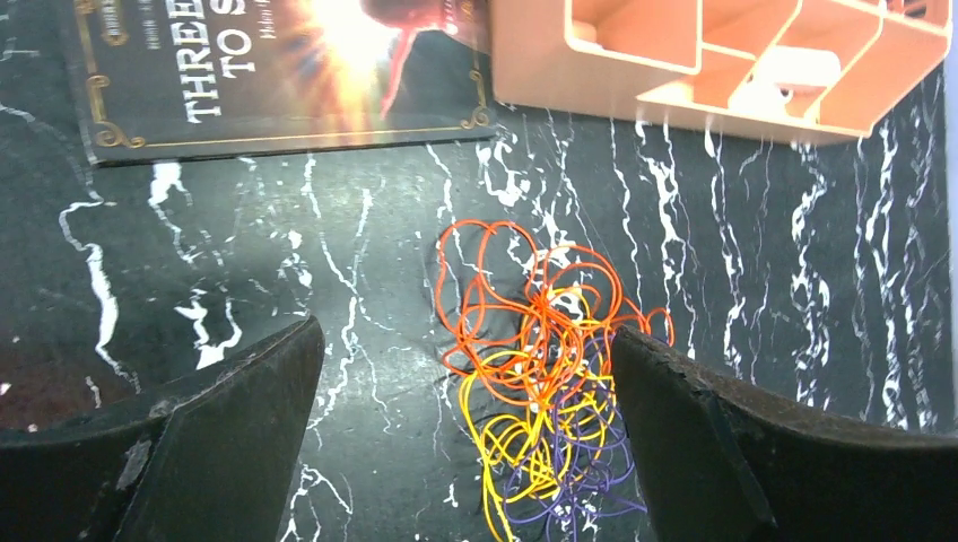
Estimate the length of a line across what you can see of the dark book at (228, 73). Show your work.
Physical size ≈ 20.9 cm
Opposite edges: (72, 82), (489, 59)
Size in pixels = √((489 − 72)² + (82 − 59)²) = 418 px
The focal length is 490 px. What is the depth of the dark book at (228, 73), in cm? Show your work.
Distance from the camera = focal length × physical size / size in pixels = 490 × 20.9 / 418 = 24.5 cm
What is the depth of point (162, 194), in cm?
23.9
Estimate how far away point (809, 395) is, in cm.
44.3
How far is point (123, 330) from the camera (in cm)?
23.6
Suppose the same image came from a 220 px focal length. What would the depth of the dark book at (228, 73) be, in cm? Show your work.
Distance from the camera = focal length × physical size / size in pixels = 220 × 20.9 / 418 = 11.0 cm
